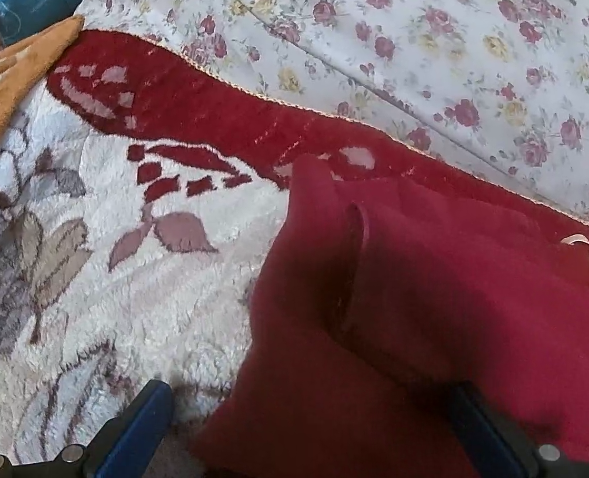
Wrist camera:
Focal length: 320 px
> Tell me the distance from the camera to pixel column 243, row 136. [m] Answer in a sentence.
Pixel column 243, row 136 is at a depth of 0.279 m.
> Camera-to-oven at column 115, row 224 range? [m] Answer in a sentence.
I don't see the oven anywhere in the frame.
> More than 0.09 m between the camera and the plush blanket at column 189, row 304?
yes
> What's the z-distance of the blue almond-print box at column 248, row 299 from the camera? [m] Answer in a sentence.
This photo doesn't show any blue almond-print box.
